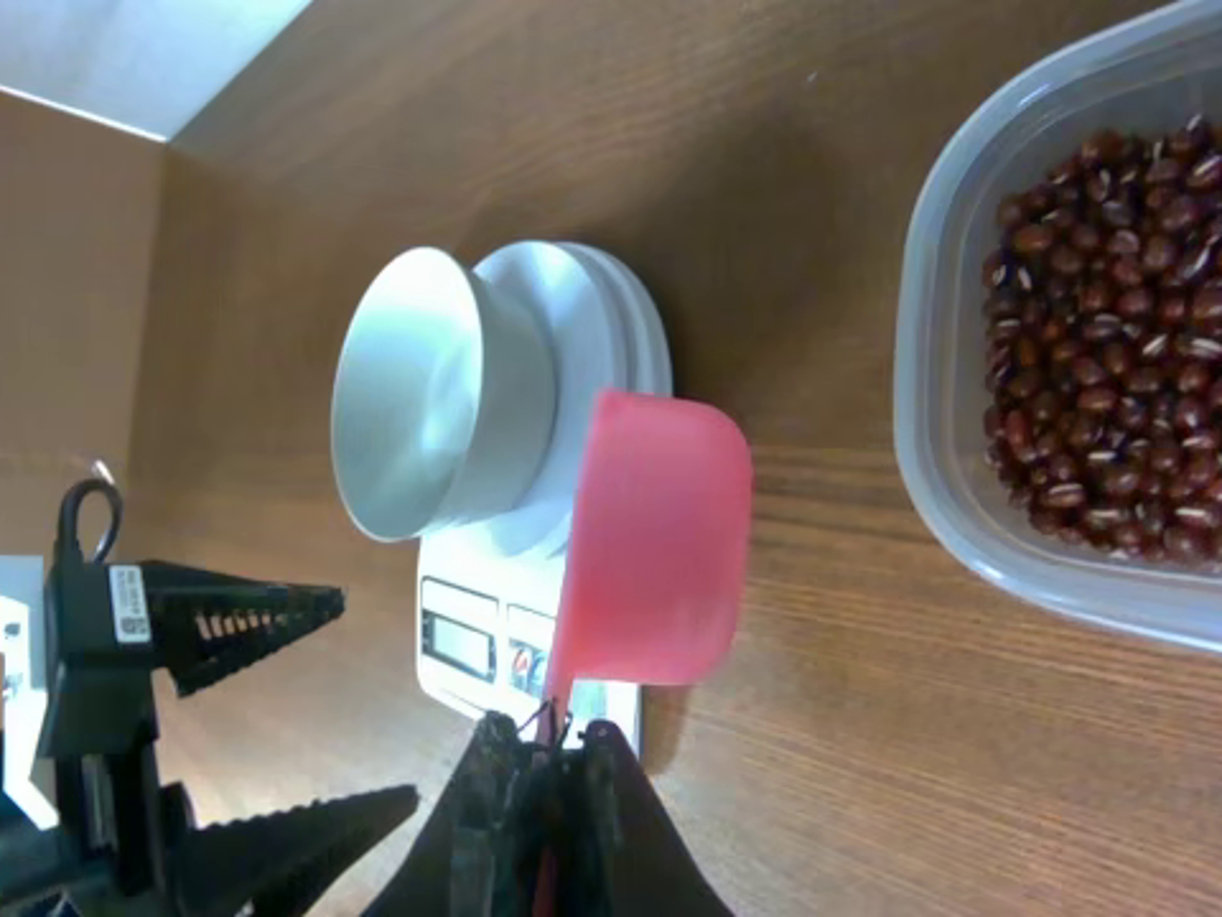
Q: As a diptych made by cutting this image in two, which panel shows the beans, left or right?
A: Right.
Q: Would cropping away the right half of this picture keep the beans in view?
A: No.
